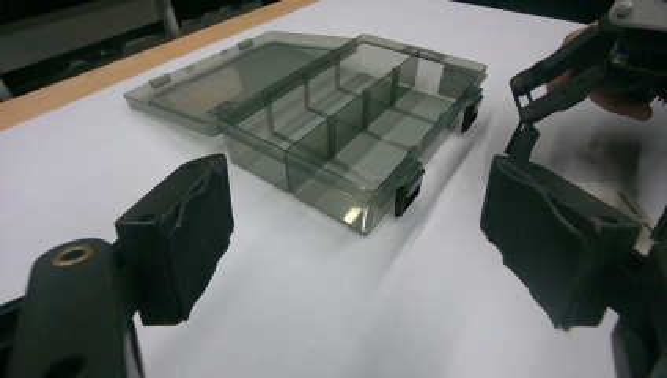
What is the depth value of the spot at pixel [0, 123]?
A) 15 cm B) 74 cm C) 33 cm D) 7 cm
C

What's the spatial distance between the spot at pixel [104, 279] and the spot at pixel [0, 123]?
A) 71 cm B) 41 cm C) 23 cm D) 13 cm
B

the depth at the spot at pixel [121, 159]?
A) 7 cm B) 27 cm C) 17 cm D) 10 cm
B

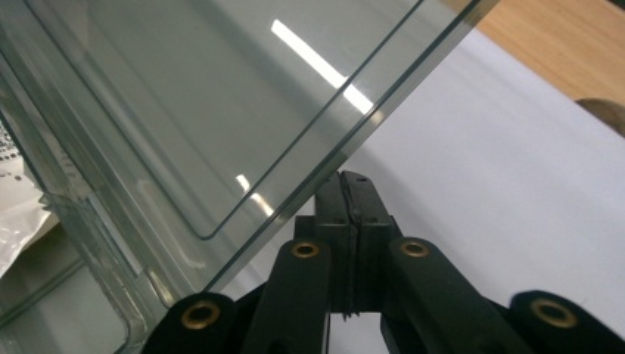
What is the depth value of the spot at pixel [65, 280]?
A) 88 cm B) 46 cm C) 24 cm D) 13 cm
D

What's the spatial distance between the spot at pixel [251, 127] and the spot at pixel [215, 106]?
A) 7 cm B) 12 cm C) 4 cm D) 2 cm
D

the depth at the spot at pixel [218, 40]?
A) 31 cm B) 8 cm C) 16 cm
C

